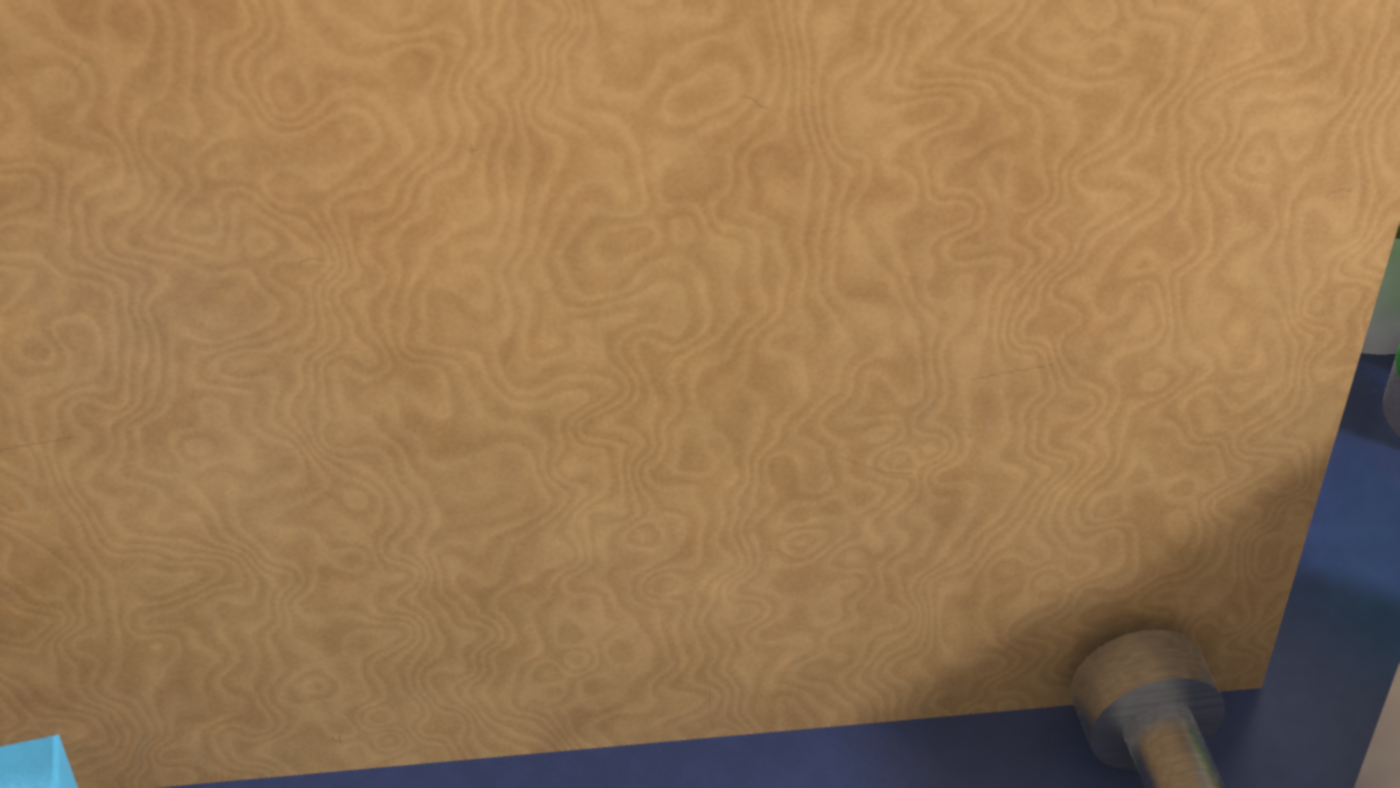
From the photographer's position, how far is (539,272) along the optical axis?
0.326 m

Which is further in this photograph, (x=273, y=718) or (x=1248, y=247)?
(x=273, y=718)

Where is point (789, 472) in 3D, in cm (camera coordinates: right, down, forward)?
(1.8, 1.6, 36.4)

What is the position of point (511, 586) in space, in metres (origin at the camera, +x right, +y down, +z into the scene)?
(-0.039, 0.040, 0.376)

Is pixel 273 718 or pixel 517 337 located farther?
pixel 273 718

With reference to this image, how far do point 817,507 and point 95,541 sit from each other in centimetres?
14.3

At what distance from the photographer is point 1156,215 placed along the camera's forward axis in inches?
13.10

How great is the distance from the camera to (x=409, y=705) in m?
0.396

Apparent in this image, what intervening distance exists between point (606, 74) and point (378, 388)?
0.255 ft

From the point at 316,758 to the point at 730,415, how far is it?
130 millimetres

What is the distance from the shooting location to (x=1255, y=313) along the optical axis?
0.350m

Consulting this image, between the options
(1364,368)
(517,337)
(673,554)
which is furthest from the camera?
(1364,368)

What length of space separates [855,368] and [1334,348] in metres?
0.096

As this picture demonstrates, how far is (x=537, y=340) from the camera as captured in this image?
0.335 m

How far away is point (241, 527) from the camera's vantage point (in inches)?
14.06

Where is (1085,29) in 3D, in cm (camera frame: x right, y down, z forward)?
(6.5, -6.1, 30.6)

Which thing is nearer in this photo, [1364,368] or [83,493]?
[83,493]

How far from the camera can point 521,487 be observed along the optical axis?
35.8cm

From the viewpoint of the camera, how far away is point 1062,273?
0.339m

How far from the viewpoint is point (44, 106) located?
29.4 centimetres

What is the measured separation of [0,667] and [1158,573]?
0.805 feet

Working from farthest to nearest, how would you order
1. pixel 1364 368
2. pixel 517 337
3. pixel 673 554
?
pixel 1364 368
pixel 673 554
pixel 517 337

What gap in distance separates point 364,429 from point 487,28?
0.088 meters
